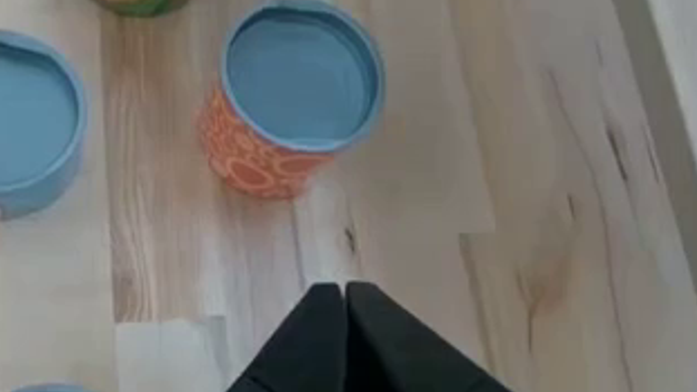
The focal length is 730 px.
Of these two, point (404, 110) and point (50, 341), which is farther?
point (404, 110)

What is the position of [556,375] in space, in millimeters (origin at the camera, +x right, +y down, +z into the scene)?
(91, 79, 334)

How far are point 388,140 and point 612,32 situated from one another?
158 millimetres

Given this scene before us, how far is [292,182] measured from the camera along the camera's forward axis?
29.4cm

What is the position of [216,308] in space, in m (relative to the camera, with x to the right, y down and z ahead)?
(-0.054, 0.045, 0.290)

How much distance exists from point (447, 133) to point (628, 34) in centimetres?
14.0

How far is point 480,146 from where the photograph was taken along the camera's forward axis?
36.0cm

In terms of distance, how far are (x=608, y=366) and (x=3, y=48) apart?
11.52 inches

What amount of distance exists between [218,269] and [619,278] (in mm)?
193

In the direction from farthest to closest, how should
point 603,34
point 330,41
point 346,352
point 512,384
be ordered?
1. point 603,34
2. point 512,384
3. point 330,41
4. point 346,352

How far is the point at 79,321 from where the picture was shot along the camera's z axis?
0.269m

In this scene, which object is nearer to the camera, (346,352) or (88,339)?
(346,352)

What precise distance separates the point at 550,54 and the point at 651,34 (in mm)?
184

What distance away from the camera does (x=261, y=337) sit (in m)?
0.293

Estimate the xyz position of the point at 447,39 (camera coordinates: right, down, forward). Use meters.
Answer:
(0.048, -0.079, 0.375)

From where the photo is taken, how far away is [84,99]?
26.5 centimetres

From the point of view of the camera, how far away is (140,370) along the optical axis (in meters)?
0.272

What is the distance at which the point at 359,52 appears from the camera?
290 millimetres

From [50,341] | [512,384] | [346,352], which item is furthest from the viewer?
[512,384]

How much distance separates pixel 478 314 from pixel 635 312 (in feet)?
0.271

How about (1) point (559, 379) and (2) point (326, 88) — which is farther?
(1) point (559, 379)

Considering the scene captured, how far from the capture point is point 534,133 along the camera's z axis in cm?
37.4

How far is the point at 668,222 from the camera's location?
384mm
